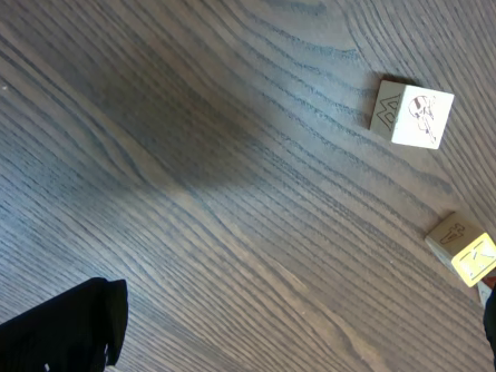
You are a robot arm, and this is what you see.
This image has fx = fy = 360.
- Suppose the gripper grabbed at its current spot and missed the yellow-faced cube at 460,243; from the camera's view, was the miss to the left or right of the yellow-faced cube at 460,243?
- Left
- A scan reads the image's pixels row by row starting from the top. Which does it reach first, the yellow-faced cube at 460,243 or the white cube at 410,115?
- The white cube
- Should the camera pan left to bring the yellow-faced cube at 460,243 to the centre of the shot?
- No
